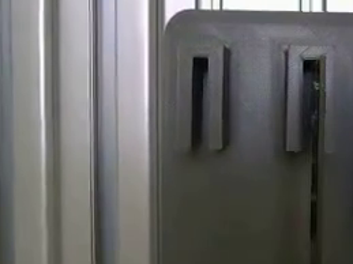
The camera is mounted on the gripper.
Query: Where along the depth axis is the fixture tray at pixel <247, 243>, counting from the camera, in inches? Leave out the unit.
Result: 7.8
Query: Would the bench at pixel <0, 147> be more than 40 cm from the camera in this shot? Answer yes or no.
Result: no
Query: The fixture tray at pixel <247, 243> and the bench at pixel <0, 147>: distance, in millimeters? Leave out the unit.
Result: 101
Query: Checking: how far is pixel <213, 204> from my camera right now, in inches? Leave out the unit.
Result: 7.8
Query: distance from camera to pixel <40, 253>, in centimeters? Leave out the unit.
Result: 21.6
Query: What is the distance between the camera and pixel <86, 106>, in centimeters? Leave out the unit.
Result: 21.3
